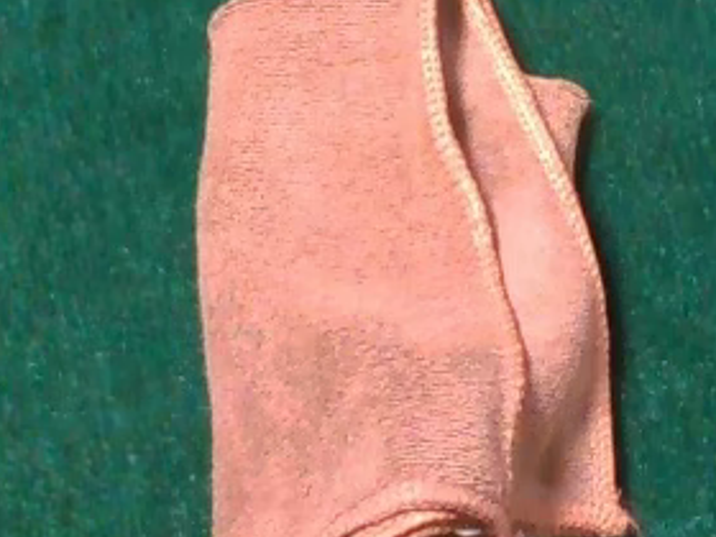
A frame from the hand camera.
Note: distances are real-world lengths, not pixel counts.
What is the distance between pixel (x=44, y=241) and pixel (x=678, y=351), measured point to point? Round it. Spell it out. Seventeen centimetres
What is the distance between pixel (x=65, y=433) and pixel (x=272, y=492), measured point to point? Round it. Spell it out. Six centimetres
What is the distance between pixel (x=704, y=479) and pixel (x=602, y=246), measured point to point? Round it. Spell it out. Seven centimetres
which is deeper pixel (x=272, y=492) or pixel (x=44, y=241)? Pixel (x=44, y=241)
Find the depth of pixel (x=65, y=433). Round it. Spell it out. Thirty-nine centimetres
